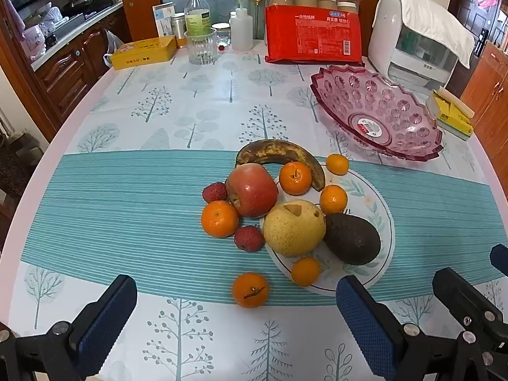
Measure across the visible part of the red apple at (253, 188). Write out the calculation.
Actual size ≈ 5.7 cm
Edge pixels: (232, 204), (270, 176)
Apparent size = √((270 - 232)² + (204 - 176)²) = 47 px
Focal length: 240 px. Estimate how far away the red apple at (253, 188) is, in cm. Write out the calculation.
Distance = focal length · actual size / apparent size = 240 · 5.7 / 47 = 29.1 cm
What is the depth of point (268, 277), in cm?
27.7
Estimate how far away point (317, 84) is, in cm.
37.3
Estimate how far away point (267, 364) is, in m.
0.226
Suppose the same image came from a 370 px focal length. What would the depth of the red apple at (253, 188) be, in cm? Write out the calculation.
Distance = focal length · actual size / apparent size = 370 · 5.7 / 47 = 44.9 cm
